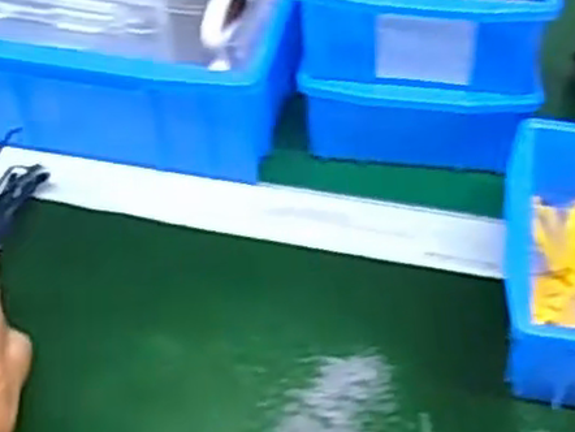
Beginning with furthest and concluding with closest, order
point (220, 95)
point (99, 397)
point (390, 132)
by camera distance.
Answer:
point (390, 132)
point (220, 95)
point (99, 397)

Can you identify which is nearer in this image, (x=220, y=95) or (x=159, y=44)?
(x=220, y=95)

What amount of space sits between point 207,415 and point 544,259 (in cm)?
17.6

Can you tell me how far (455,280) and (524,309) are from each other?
0.271 ft

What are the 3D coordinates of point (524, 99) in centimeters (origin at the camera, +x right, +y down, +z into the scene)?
(12.9, -6.3, 46.0)

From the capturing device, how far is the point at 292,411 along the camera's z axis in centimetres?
40.5

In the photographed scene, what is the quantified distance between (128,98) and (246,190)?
83mm

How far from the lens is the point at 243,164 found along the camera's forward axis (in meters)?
0.494

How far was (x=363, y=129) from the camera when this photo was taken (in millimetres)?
506

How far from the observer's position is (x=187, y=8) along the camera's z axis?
19.97 inches

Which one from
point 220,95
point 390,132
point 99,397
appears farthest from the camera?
point 390,132

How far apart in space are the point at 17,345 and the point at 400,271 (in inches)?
7.40

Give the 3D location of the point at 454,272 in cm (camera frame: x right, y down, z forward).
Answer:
(8.7, 2.9, 45.1)

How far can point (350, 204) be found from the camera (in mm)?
489

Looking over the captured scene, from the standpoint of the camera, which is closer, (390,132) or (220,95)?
(220,95)

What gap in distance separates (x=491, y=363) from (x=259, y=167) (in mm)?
173

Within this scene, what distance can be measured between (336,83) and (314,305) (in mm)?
118

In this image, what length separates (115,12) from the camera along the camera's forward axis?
49.9 centimetres

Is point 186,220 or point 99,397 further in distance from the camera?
point 186,220

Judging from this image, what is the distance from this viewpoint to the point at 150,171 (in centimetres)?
51.1

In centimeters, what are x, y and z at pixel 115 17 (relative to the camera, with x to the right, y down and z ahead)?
(-9.8, -11.4, 49.7)

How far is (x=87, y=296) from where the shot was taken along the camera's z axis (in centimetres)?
44.8

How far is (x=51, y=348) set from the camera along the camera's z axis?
0.425m
